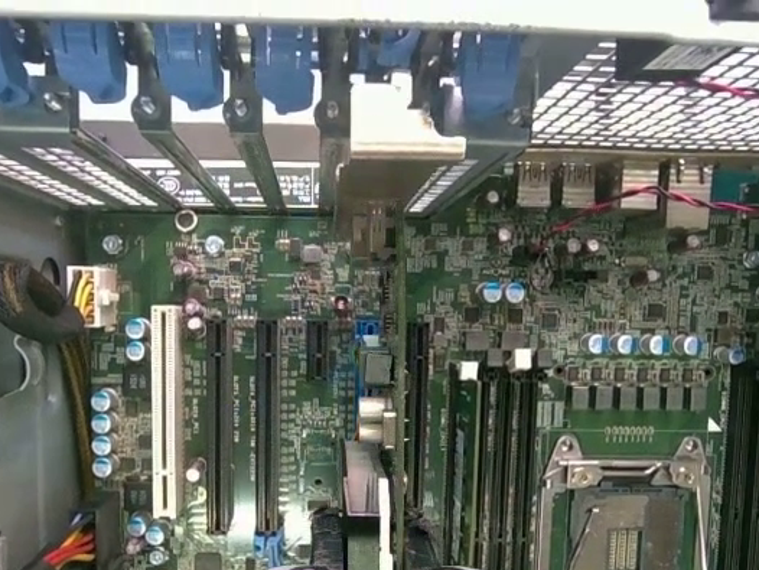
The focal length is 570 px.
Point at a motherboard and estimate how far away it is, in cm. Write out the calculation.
Position in the image: (570, 354)
Endpoints: (94, 375), (727, 423)
Size in pixels = sqrt((727 - 94)^2 + (423 - 375)^2) = 635 px
Real size: about 27.3 cm
Distance = focal length * real size / size in pixels = 570 * 27.3 / 635 = 24.5 cm
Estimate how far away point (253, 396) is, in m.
0.238
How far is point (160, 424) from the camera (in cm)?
22.7
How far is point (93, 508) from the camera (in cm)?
21.9
